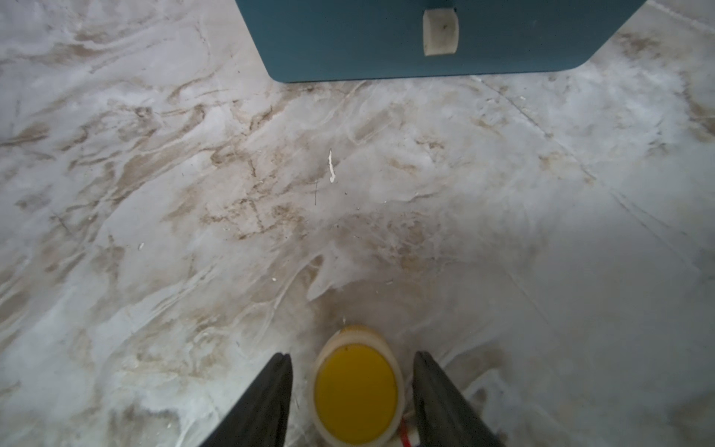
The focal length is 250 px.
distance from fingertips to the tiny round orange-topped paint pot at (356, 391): 0.3 inches
